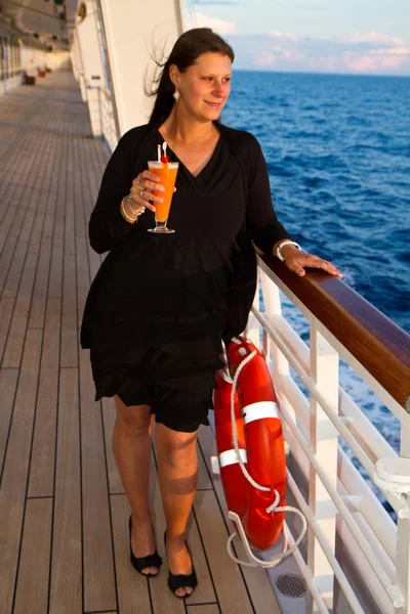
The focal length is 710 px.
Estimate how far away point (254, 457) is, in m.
1.224
